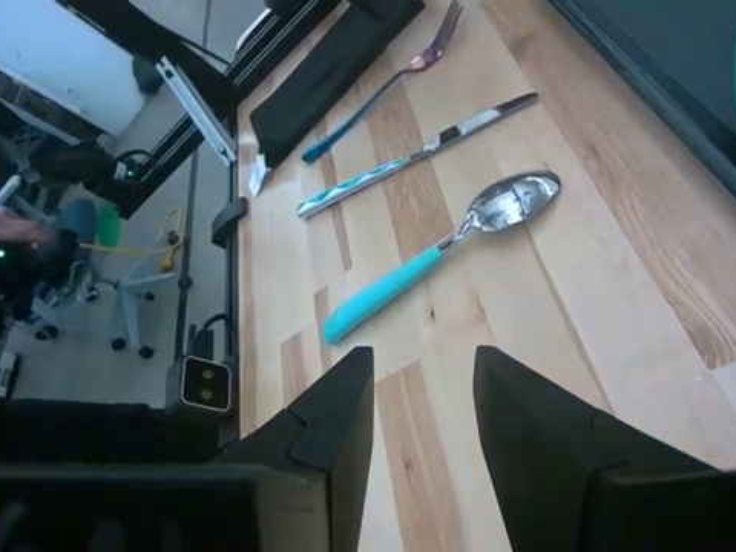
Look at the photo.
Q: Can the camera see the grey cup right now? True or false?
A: False
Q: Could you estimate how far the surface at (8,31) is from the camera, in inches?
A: 131.6 in
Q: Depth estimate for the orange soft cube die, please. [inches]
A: Orange soft cube die not found
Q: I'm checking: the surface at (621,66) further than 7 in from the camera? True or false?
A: True
